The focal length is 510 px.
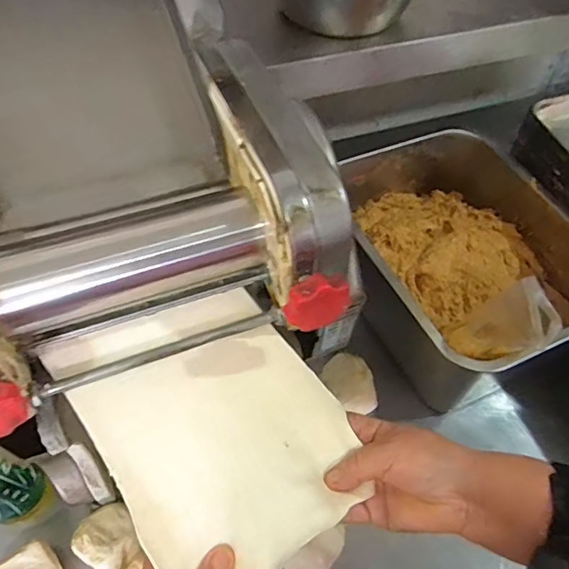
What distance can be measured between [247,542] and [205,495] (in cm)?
4.4

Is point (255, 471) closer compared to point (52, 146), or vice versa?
point (255, 471)

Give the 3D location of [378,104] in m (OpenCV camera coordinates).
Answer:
(0.209, -0.378, 1.179)

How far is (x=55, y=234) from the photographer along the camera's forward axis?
38.0 cm

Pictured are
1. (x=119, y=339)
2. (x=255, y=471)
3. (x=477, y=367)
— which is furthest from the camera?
(x=477, y=367)

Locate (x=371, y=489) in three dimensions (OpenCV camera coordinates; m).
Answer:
(0.062, 0.148, 0.344)

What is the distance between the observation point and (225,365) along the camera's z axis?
0.387 meters

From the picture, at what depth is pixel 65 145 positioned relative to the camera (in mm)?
415

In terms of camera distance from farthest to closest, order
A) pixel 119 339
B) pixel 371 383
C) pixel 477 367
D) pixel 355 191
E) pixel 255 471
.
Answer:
1. pixel 355 191
2. pixel 371 383
3. pixel 477 367
4. pixel 119 339
5. pixel 255 471

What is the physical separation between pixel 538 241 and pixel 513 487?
445 mm

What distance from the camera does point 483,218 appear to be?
69.1cm

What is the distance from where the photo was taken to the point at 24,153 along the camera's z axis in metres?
0.406

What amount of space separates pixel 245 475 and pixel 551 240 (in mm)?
513

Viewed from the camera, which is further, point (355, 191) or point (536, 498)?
point (355, 191)

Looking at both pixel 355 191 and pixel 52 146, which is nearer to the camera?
pixel 52 146

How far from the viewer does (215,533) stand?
32.6cm

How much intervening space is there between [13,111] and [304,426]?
1.041ft

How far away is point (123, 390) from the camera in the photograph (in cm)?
36.9

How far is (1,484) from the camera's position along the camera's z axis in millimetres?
480

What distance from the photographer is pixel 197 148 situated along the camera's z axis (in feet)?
1.376

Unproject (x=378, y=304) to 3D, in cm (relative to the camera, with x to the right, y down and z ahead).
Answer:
(12.6, 3.2, 67.4)

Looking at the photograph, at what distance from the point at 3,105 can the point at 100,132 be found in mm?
69
